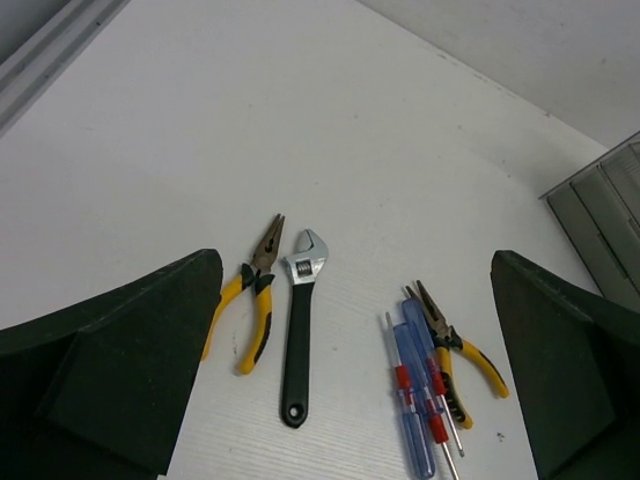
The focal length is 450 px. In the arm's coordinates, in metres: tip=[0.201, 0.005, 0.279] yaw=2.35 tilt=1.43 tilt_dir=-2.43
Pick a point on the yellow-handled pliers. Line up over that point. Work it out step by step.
Yellow-handled pliers: pixel (260, 278)
Where the gripper would land: (220, 388)
Offset right in the picture ≈ 0.021 m
Offset up in the picture ≈ 0.099 m
Picture right, in the arm's axes = (cos(yaw), sin(yaw)) = (cos(2.35), sin(2.35)) = (-0.703, 0.711)
Picture up, in the arm's axes = (-sin(yaw), cos(yaw)) = (-0.711, -0.703)
Move = offset right · picture right + offset up · picture up = 0.021 · (-0.703, 0.711) + 0.099 · (-0.711, -0.703) = (-0.085, -0.055) m
Target = tip + move = (0.201, 0.005) + (-0.085, -0.055) = (0.116, -0.050) m
Distance to move = √((-0.085)² + (-0.055)²) = 0.101 m
Lined up before the move (within 0.02 m)? 0.101 ≥ 0.02, so no
